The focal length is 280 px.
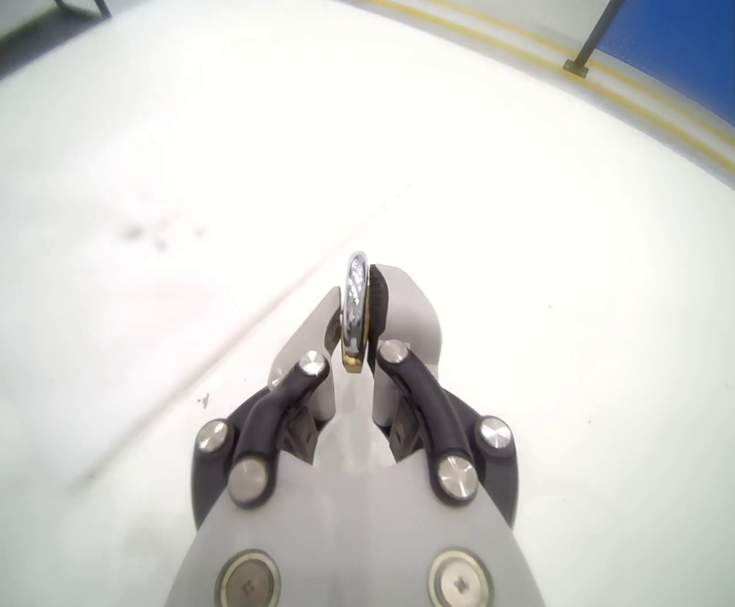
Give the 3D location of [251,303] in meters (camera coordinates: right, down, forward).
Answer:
(-0.067, 0.006, 0.170)

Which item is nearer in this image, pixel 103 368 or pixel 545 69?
pixel 103 368

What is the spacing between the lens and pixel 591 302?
18.4 cm

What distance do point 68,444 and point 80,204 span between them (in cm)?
16.7

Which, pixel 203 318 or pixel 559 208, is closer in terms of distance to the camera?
pixel 203 318

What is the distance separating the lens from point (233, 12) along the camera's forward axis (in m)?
0.32

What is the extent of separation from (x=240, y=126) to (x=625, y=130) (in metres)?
0.38

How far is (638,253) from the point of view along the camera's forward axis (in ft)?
0.66

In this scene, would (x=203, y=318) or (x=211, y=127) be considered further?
(x=211, y=127)

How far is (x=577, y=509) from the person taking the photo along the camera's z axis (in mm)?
137

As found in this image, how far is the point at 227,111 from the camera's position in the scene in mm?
242

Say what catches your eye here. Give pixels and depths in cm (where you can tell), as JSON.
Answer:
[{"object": "padlock", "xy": [354, 314]}, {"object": "table", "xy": [517, 202], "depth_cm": 21.6}]

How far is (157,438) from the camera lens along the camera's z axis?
13.8 cm

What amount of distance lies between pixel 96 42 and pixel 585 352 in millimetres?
588

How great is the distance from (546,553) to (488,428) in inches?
5.17

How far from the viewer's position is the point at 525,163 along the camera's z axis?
234 mm

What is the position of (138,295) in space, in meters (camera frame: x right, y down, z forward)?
(-0.138, 0.001, 0.168)

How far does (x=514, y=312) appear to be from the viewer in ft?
0.59
